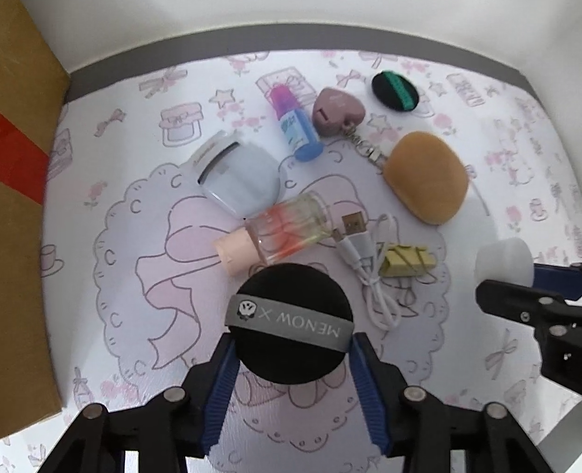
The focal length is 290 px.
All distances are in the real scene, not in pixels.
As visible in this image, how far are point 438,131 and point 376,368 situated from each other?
0.639 ft

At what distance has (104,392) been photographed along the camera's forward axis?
0.435 ft

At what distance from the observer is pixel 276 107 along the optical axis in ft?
0.586

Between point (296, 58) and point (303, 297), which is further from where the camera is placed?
point (296, 58)

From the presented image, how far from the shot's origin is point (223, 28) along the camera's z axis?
207 millimetres

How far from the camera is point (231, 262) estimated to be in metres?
0.147

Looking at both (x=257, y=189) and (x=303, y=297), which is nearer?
(x=303, y=297)

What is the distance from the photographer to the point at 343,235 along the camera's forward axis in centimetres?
16.5

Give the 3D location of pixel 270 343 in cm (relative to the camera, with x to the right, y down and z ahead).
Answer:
(-0.8, 4.2, 10.7)

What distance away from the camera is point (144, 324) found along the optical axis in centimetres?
14.6

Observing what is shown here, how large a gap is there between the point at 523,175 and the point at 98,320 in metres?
0.364

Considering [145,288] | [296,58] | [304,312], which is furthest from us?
[296,58]

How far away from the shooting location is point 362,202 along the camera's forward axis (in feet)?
0.584

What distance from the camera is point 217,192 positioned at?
0.160 metres

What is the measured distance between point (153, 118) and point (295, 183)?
0.115 m

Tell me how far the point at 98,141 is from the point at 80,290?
0.109 meters

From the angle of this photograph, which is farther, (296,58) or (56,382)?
(296,58)

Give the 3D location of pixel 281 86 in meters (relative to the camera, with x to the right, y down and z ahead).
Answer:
(-0.006, -0.104, 0.182)

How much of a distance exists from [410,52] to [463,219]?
0.175m

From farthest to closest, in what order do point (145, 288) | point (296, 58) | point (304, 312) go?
point (296, 58), point (145, 288), point (304, 312)

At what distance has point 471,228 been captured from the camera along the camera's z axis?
18.3 cm

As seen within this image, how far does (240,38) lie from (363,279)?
22.0 cm

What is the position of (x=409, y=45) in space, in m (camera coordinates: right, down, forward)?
(0.118, -0.198, 0.228)
